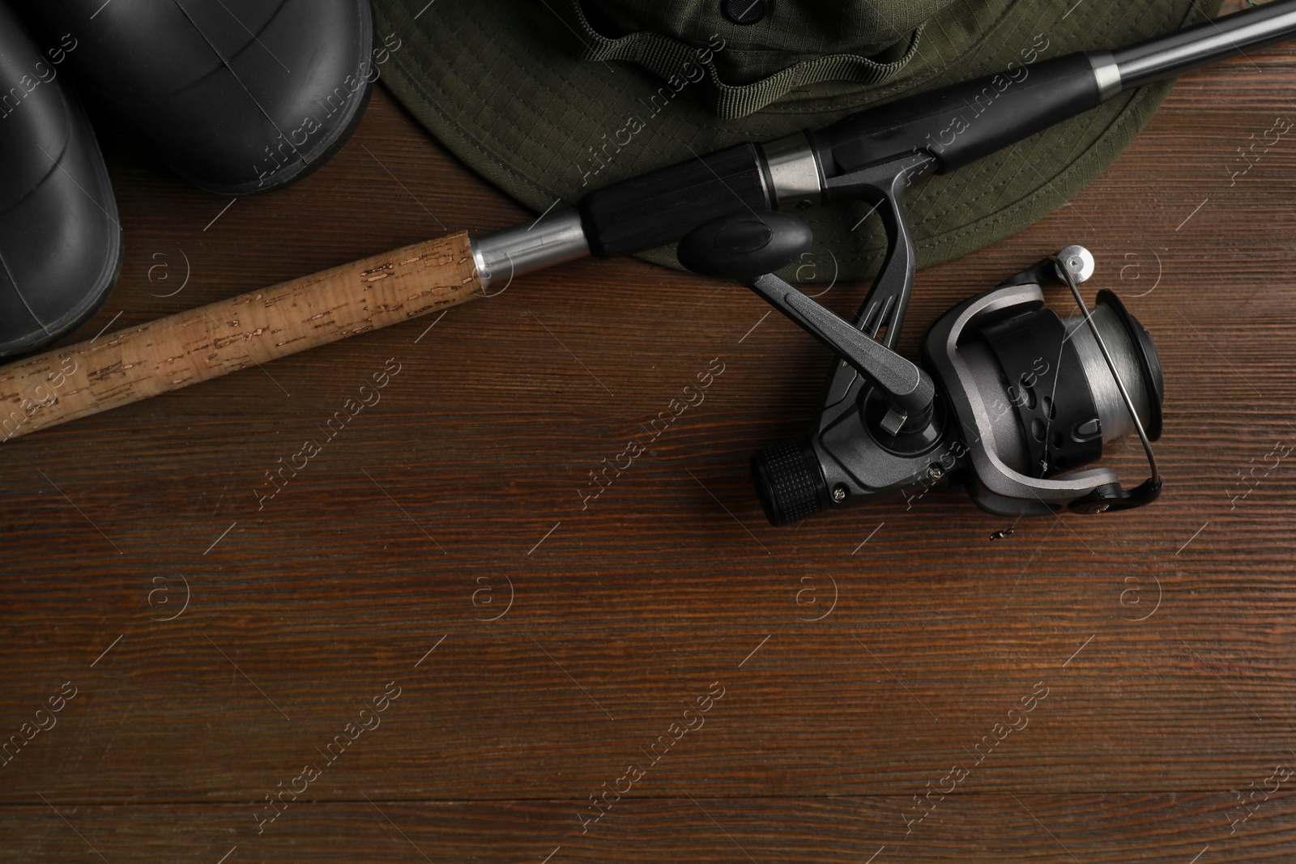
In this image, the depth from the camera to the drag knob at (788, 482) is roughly 41.3 centimetres.
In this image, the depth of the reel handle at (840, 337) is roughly 37.4 centimetres.
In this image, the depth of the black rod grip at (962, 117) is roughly 42.9 centimetres.
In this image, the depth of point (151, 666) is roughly 44.2 centimetres.
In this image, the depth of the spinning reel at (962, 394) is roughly 40.4 centimetres.
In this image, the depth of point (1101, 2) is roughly 45.5 centimetres.
